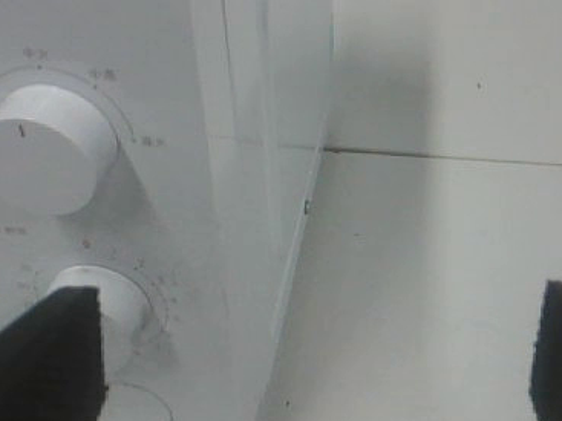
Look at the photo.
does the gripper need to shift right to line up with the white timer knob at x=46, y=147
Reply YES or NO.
NO.
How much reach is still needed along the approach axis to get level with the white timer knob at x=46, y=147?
105 mm.
